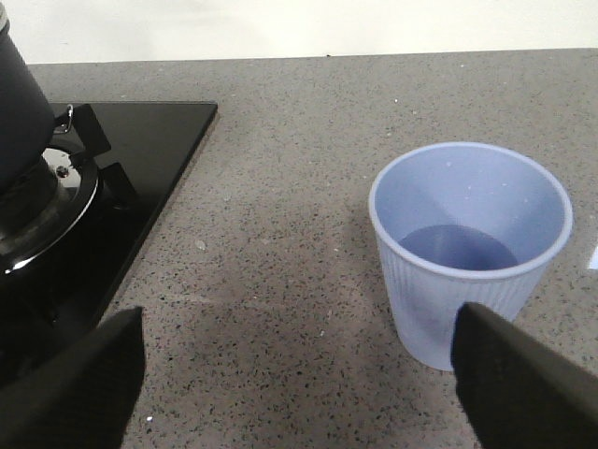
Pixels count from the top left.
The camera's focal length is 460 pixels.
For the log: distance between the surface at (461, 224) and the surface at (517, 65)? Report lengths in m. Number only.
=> 0.285
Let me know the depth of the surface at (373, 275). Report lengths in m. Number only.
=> 0.307
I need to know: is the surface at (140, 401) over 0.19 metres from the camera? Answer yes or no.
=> yes
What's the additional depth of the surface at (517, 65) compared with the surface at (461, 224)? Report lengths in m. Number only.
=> 0.205
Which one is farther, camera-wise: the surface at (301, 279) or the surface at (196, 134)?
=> surface at (196, 134)
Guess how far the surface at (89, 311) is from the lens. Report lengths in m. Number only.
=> 0.310
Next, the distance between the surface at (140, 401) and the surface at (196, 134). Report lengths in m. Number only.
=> 0.254
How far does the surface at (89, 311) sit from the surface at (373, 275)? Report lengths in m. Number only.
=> 0.192
